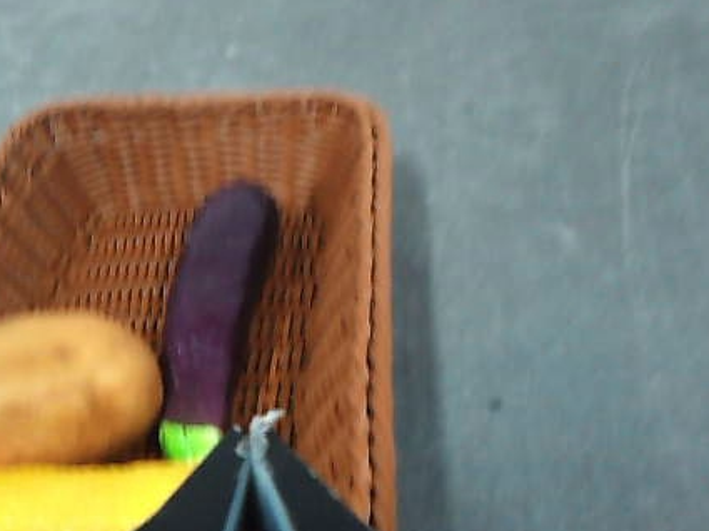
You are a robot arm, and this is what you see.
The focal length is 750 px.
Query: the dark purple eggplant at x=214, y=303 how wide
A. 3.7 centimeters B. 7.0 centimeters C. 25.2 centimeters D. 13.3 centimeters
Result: A
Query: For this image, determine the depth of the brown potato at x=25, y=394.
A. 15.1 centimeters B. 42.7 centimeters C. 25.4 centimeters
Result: C
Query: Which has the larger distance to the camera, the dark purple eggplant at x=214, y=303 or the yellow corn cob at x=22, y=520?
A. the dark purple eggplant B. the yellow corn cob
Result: A
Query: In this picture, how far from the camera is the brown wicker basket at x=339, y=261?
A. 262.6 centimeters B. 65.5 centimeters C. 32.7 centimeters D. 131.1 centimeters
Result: C
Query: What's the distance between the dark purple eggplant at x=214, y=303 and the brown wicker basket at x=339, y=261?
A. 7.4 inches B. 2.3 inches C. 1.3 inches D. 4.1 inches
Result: B
